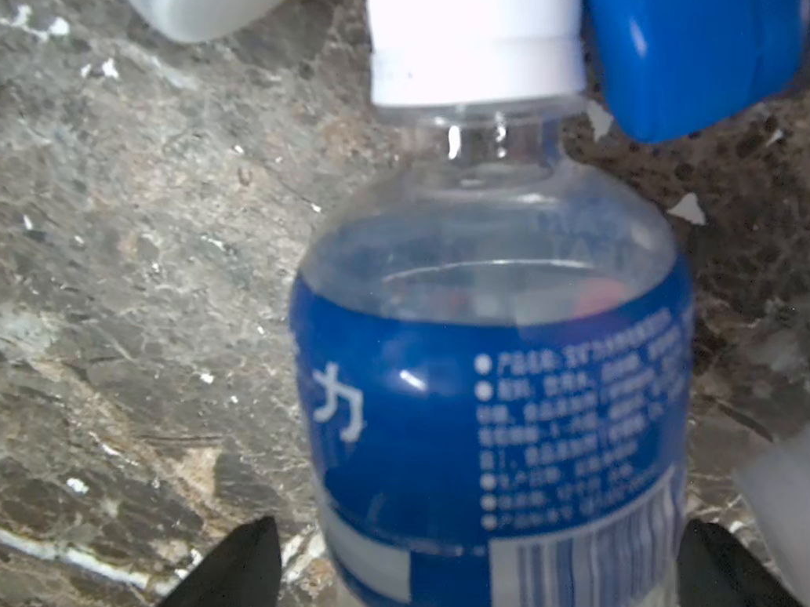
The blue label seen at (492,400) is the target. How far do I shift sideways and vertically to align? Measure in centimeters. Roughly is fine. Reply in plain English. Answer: Shift it 0 centimeters right and 5 centimeters up.
